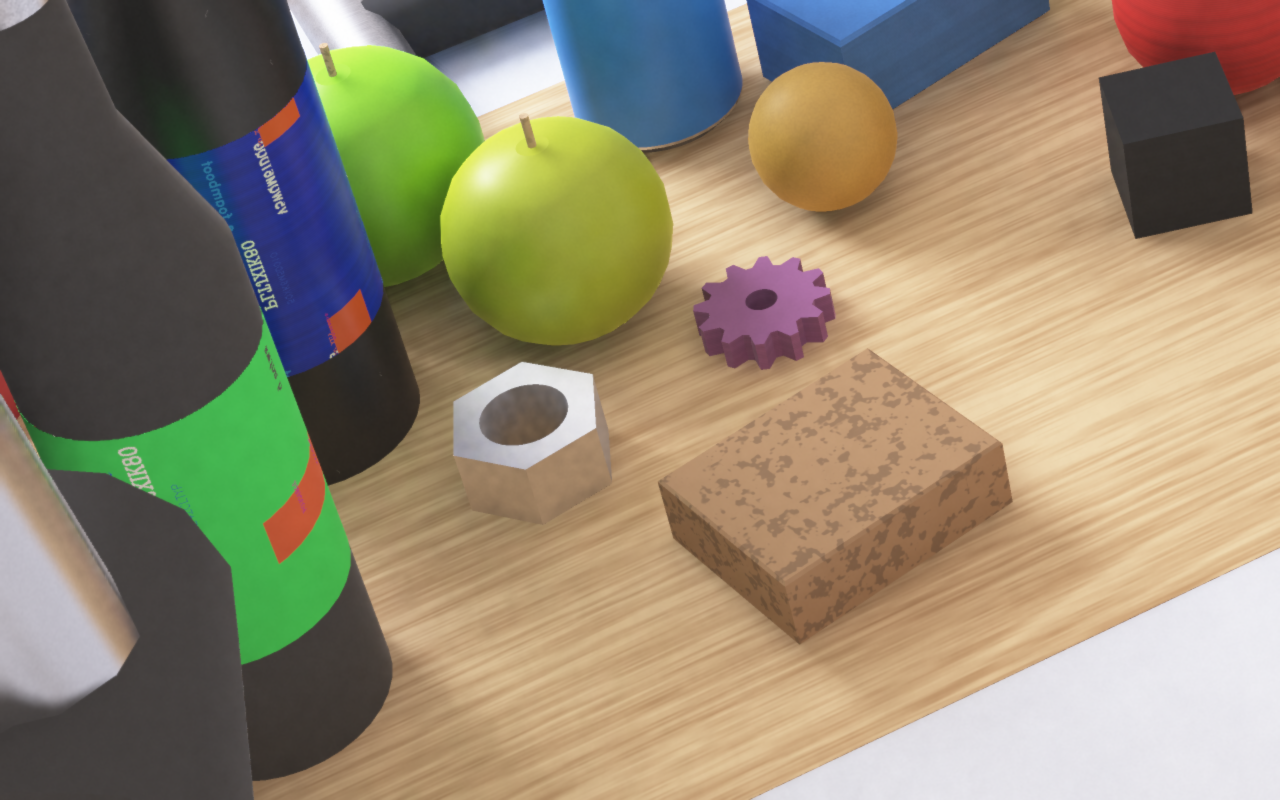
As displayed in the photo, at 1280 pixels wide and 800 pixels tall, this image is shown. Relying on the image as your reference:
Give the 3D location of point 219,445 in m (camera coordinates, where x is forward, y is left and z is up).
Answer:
(0.673, 0.095, -0.010)

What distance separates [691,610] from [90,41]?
0.21m

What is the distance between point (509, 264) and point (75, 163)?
0.624 feet

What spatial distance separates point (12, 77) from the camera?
0.62 m

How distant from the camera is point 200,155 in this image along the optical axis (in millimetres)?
744

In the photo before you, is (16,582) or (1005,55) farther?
(1005,55)

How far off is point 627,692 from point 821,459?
77 millimetres

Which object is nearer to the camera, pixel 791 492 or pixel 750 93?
pixel 791 492

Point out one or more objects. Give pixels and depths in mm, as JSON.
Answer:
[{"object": "ball", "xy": [822, 136], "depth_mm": 833}, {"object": "nut", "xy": [532, 443], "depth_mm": 780}]

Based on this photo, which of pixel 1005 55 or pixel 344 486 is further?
pixel 1005 55

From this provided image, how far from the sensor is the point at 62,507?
1.667 feet

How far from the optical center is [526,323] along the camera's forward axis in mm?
815

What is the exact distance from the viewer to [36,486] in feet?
1.63

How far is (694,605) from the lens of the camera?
0.75 m

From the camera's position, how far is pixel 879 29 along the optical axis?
874mm

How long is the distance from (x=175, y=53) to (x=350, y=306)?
0.10 m

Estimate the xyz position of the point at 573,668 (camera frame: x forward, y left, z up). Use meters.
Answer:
(0.743, 0.017, -0.067)

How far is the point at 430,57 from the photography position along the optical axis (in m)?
0.97
